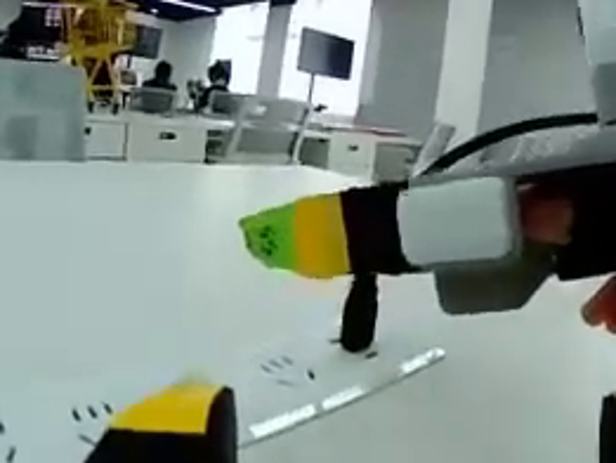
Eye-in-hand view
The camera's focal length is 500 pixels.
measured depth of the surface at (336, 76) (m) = 3.9
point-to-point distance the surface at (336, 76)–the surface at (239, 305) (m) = 3.9
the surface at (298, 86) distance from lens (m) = 5.8
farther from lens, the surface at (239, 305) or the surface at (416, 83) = surface at (416, 83)
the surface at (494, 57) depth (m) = 4.7
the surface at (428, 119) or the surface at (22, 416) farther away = surface at (428, 119)
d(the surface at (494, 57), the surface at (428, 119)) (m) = 1.6
